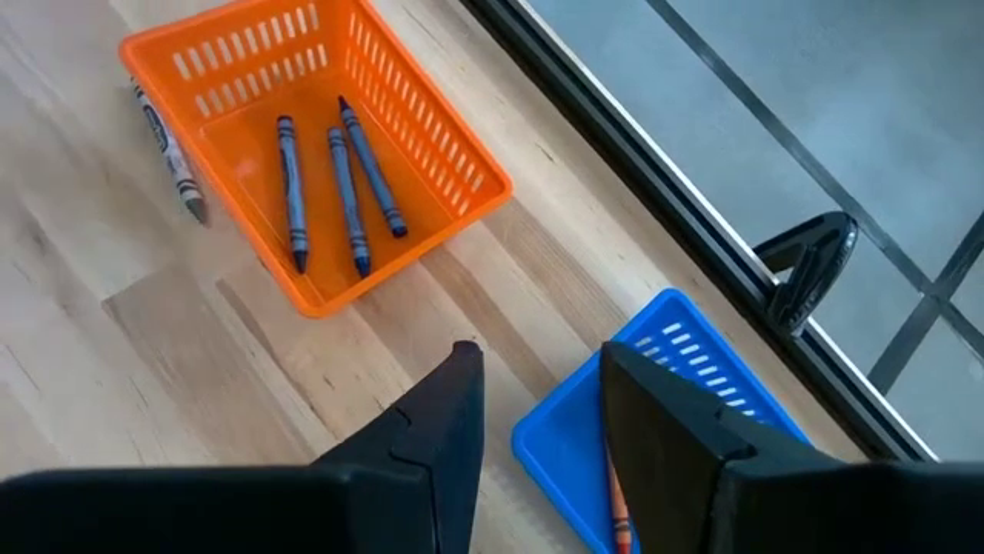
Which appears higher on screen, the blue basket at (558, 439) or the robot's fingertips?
The robot's fingertips are higher in the image.
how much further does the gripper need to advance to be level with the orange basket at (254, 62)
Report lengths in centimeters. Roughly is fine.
The orange basket at (254, 62) is 18 cm ahead.
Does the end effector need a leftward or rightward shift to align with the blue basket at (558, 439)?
right
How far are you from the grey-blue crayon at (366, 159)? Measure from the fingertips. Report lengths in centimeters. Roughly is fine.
About 21 cm from the grey-blue crayon at (366, 159).
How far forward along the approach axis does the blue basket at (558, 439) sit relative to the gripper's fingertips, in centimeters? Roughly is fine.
Approx. 12 cm.
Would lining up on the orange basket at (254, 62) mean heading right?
Nope
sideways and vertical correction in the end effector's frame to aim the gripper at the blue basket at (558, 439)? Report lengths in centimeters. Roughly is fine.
The alignment correction needed for the blue basket at (558, 439) in gripper coordinates is 2 cm right and 12 cm down.
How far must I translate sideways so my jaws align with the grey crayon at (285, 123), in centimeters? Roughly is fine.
Roughly 13 cm left for the grey crayon at (285, 123).
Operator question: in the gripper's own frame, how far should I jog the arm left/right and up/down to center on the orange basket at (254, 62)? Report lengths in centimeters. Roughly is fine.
Aligning the claw with the orange basket at (254, 62) in the tool frame takes 14 cm left and 7 cm up.
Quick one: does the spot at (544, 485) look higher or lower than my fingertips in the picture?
In the picture, the spot at (544, 485) appears lower than the fingertips.
